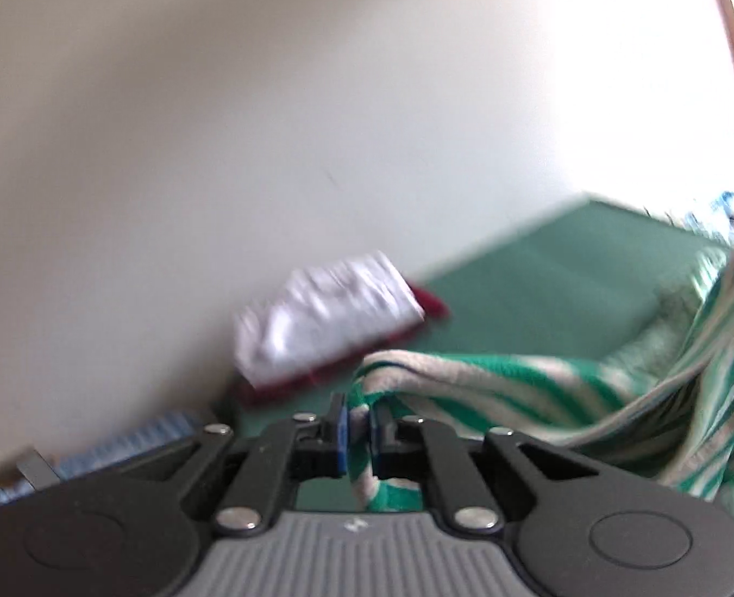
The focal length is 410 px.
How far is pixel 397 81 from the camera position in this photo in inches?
23.10

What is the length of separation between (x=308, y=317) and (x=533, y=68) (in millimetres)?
612

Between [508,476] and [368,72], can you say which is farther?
[368,72]

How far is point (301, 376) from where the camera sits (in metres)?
0.530

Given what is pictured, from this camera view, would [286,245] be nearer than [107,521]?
No

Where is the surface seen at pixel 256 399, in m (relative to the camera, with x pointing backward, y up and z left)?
(-0.529, -0.139, 0.152)

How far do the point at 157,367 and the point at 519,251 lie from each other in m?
0.687

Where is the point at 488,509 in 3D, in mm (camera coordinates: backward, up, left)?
(-60, -36, -21)

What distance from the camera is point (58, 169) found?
0.493 m

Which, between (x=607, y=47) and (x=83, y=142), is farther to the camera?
(x=607, y=47)

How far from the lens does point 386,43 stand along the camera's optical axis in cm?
55.7

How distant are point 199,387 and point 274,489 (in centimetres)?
71.4

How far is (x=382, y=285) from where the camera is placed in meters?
0.548

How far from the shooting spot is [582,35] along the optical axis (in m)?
0.613

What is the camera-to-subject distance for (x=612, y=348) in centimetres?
40.2

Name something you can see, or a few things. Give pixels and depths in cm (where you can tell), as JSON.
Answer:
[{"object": "green tabletop", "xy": [536, 278], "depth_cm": 58.1}, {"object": "striped green-and-white garment", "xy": [509, 375]}, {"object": "wall", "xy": [183, 157], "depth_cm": 55.1}]

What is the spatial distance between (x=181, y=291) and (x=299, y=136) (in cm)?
32.1

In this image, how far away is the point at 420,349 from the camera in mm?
546
